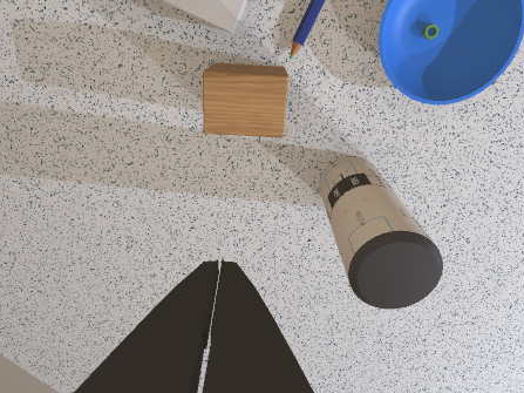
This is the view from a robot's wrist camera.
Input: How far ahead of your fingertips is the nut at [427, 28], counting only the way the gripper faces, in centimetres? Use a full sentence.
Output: Looking down the gripper's axis, the fingertips are behind the nut at [427, 28] by 19.7cm.
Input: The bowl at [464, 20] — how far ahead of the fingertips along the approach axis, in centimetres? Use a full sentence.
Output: In the gripper's forward direction, the gap from the tips to the bowl at [464, 20] measures 20.2cm.
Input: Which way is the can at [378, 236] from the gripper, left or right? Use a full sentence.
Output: The can at [378, 236] lies to the gripper's right.
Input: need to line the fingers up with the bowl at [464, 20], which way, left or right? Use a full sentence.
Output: The side of the gripper that the bowl at [464, 20] is on is the right.
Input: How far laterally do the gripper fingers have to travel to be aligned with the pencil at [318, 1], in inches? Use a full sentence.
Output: The arm's lateral step to align the jaws with the pencil at [318, 1] is 2.2in right.
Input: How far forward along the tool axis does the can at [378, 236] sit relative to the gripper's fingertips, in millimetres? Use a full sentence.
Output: The approach-axis offset between the TCP and the can at [378, 236] is 79mm.
